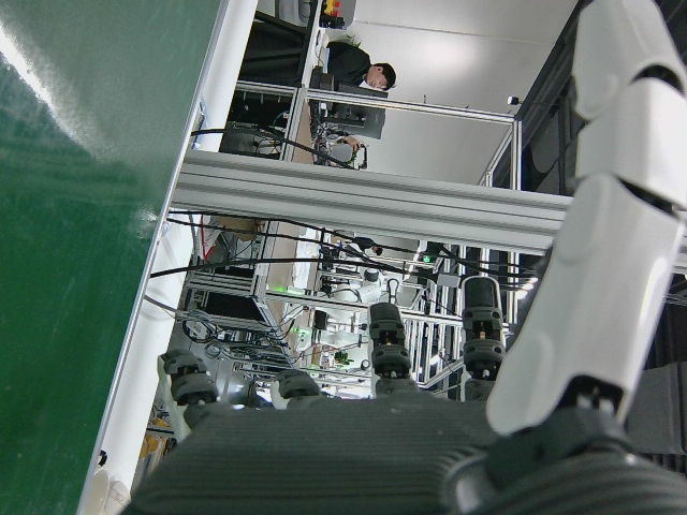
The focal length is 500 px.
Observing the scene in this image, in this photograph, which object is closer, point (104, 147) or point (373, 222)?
point (104, 147)

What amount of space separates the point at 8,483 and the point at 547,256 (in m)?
0.25

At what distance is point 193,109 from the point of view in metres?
0.40

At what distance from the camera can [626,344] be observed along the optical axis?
8.1 cm

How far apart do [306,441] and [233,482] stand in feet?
0.05

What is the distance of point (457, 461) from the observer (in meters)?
0.09

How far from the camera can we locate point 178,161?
381 millimetres

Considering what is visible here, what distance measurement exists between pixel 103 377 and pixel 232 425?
0.807 ft

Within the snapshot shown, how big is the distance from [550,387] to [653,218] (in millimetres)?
34

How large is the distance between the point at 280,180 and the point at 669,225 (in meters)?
0.47

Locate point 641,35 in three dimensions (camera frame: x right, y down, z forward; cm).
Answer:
(5.9, -4.5, 9.9)

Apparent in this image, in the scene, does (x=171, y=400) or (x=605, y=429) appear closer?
(x=605, y=429)

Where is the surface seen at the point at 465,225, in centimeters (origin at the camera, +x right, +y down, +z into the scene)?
(12.5, -3.7, 51.9)

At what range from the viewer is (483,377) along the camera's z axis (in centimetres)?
21.4

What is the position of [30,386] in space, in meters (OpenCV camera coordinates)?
(-0.143, 0.057, 0.226)

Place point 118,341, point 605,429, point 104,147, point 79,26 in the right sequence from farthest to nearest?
point 118,341 > point 104,147 > point 79,26 > point 605,429

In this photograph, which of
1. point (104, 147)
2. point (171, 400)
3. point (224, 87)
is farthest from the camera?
point (224, 87)

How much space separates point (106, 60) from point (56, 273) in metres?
0.11

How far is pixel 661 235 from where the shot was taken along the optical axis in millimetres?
84

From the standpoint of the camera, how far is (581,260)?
8.6 cm

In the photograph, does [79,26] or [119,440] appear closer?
[79,26]

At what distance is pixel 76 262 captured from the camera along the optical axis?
250 mm

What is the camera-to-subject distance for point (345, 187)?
1.735 feet
